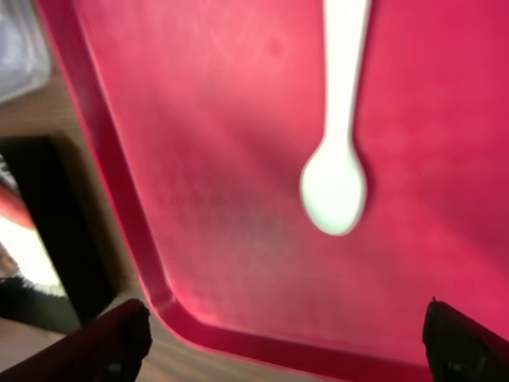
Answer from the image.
1. left/right distance from the fingertips to the red tray seen at [492, 123]
(Unit: inches)
right: 3.4
2. What's the vertical misalignment between the gripper heading and the red tray seen at [492, 123], seen in the wrist cam? (Unit: inches)
up: 1.5
3. how far ahead along the gripper direction is the red tray seen at [492, 123]
(Unit: inches) Leave out the unit.
2.8
